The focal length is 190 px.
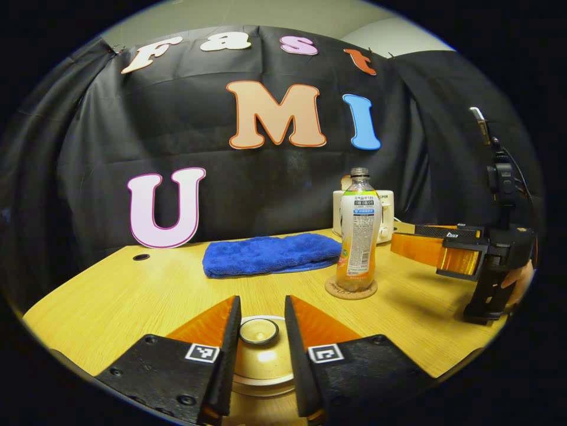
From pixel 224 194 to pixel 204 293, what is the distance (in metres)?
0.41

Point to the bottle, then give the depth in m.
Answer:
[359,236], 0.235 m

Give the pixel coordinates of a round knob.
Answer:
(258, 330)

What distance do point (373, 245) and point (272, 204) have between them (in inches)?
17.64

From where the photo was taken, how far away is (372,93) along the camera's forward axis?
693mm

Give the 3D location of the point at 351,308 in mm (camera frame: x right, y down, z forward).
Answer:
(95, 145, 215)

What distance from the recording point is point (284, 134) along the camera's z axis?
60.6cm

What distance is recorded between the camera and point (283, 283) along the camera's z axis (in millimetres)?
310

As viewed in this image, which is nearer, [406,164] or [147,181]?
[147,181]

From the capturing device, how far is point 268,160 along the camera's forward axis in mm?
618

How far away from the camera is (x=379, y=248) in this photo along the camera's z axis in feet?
1.45

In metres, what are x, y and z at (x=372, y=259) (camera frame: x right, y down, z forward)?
(0.132, 0.075, 0.247)

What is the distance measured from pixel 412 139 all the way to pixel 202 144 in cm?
95.0

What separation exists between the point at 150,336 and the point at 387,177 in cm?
89.0

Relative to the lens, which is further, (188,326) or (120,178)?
(120,178)

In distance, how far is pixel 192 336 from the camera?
7.1 cm

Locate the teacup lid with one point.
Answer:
[264,362]

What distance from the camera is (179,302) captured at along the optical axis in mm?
231

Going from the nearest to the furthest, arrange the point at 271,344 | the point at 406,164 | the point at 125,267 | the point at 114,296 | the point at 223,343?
the point at 223,343 < the point at 271,344 < the point at 114,296 < the point at 125,267 < the point at 406,164

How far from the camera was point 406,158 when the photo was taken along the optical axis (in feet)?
2.44
